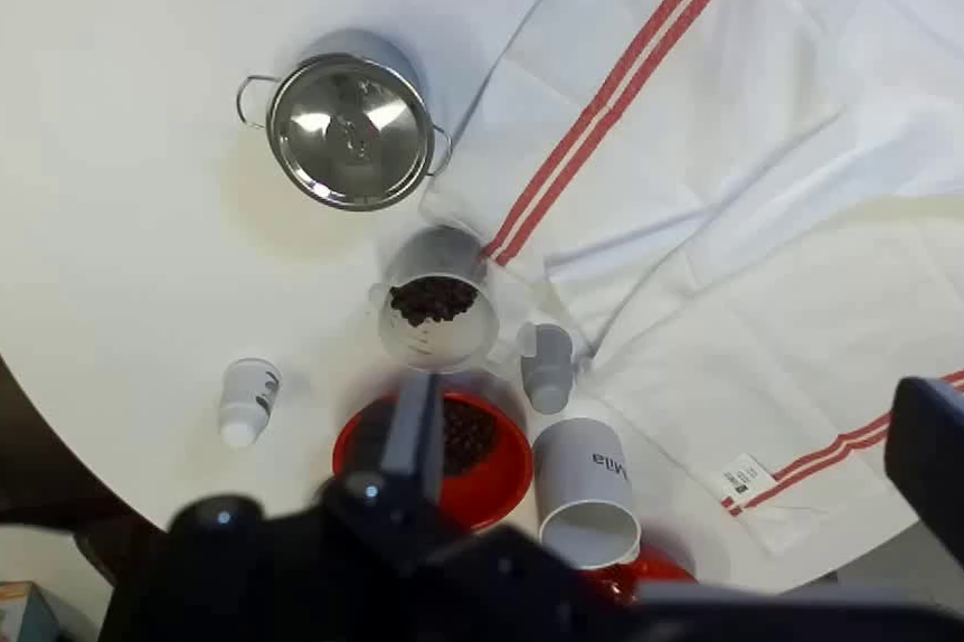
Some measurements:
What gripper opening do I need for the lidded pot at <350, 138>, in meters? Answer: 0.101 meters
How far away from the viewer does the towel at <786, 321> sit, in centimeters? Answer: 67.3 centimeters
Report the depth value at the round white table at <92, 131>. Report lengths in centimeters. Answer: 56.9 centimeters
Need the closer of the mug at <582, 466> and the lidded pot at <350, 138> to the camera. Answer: The lidded pot
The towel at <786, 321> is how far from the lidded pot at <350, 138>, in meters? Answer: 0.384 meters
